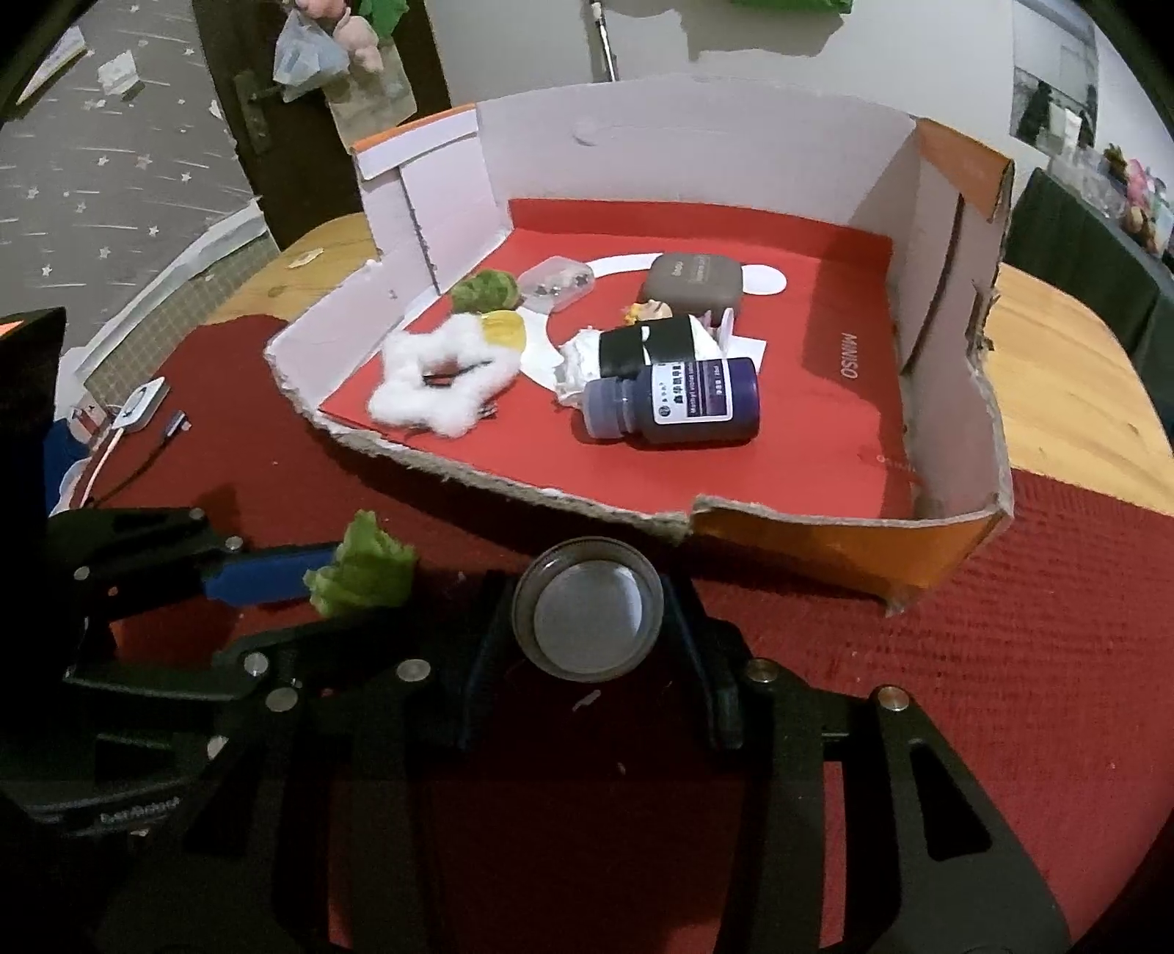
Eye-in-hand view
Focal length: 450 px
**longest dimension the bottle near (679, 402)
(Unit: millimetres) Number only.**
58

**which is nearer, the red cloth near (544, 846) or the white fluffy scrunchie near (401, 402)**
red cloth

**Quick check: width of the bottle near (679, 402)? (Unit: millimetres) Number only.**
27

**Report the depth value at the bottle near (679, 402). (Unit: millimetres) Number only.**
139

